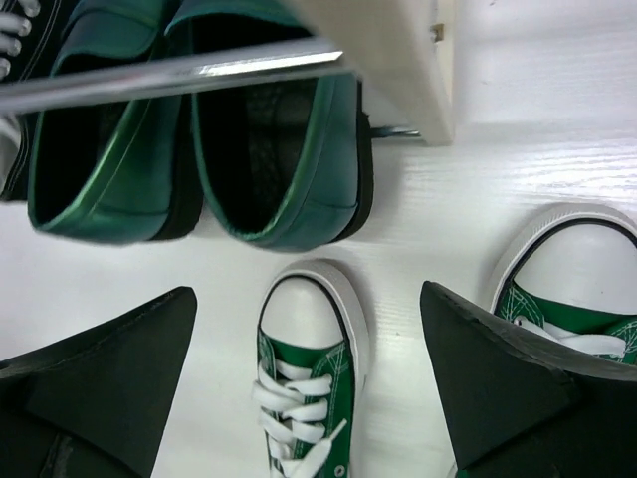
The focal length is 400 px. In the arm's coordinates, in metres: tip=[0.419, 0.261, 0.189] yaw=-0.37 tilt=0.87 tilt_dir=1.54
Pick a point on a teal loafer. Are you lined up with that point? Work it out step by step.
Teal loafer: pixel (297, 194)
Spot straight below the gripper: (392, 252)
Error right in the image ≈ -0.016 m
Error up in the image ≈ 0.039 m
Image right, in the arm's axes = (cos(yaw), sin(yaw)) = (cos(-0.37), sin(-0.37)) = (0.932, -0.362)
Image up, in the arm's axes = (-sin(yaw), cos(yaw)) = (0.362, 0.932)
Move = error right · image right + error up · image up = -0.016 · (0.932, -0.362) + 0.039 · (0.362, 0.932) = (-0.001, 0.042) m
Target = tip + move = (0.419, 0.261) + (-0.001, 0.042) = (0.418, 0.303) m
Length of the move = √((-0.001)² + 0.042²) = 0.042 m
Lined up (within 0.02 m)? 0.042 ≥ 0.02, so no
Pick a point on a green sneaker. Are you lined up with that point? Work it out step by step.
Green sneaker: pixel (313, 344)
Spot straight below the gripper: (392, 252)
Error right in the image ≈ -0.048 m
Error up in the image ≈ -0.062 m
Image right, in the arm's axes = (cos(yaw), sin(yaw)) = (cos(-0.37), sin(-0.37)) = (0.932, -0.362)
Image up, in the arm's axes = (-sin(yaw), cos(yaw)) = (0.362, 0.932)
Move = error right · image right + error up · image up = -0.048 · (0.932, -0.362) + (-0.062) · (0.362, 0.932) = (-0.067, -0.040) m
Target = tip + move = (0.419, 0.261) + (-0.067, -0.040) = (0.352, 0.221) m
Length of the move = √((-0.067)² + (-0.040)²) = 0.078 m
Lined up (within 0.02 m)? 0.078 ≥ 0.02, so no
